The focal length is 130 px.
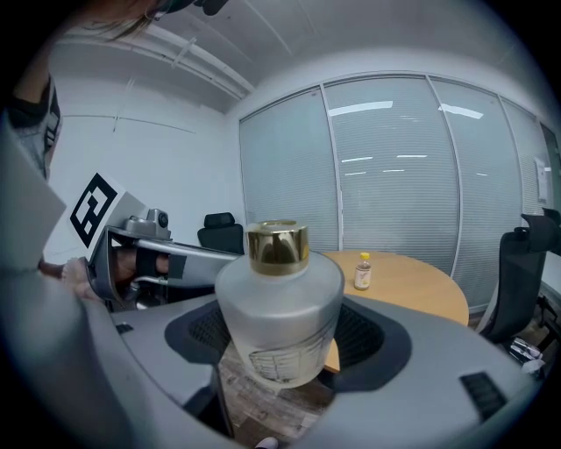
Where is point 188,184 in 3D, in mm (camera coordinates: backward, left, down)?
(-1211, 1002, -438)

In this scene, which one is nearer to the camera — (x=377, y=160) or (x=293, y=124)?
(x=377, y=160)

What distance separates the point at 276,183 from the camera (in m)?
1.34

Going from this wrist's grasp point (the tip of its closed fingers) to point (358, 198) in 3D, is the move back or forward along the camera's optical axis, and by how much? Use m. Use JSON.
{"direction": "forward", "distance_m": 0.892}

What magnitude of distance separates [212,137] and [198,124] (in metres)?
0.24

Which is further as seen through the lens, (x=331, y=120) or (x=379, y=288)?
(x=331, y=120)

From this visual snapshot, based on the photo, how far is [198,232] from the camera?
1300 mm

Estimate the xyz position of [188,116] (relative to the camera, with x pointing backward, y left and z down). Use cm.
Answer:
(-110.7, 110.1, -130.2)

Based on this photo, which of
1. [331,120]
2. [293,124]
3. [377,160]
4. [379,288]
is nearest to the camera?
[379,288]

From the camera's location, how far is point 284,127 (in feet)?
3.90

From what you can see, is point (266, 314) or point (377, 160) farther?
point (377, 160)

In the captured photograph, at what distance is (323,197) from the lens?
3.759 feet

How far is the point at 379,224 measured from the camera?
947 mm

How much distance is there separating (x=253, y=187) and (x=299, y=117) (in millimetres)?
900

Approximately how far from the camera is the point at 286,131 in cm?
119.0

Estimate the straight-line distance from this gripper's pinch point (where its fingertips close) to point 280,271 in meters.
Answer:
0.06

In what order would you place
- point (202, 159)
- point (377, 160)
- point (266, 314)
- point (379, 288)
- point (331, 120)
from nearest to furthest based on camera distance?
point (266, 314)
point (379, 288)
point (377, 160)
point (331, 120)
point (202, 159)

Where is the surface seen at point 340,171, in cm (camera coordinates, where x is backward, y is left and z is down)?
(-103.2, -50.8, -46.4)

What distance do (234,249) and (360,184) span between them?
4.741ft

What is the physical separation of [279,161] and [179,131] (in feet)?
3.92

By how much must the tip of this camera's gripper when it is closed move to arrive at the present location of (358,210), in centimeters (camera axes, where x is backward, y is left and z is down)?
(-91.1, -65.3, -18.3)

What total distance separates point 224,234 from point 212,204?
15.33 inches

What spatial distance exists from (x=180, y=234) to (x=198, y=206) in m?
0.36

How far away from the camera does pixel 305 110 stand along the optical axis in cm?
105.5

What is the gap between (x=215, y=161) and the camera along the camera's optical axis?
1.47 meters

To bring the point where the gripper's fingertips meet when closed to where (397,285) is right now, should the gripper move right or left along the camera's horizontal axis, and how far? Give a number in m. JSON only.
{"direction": "right", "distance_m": 0.566}

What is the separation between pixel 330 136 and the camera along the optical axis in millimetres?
1010
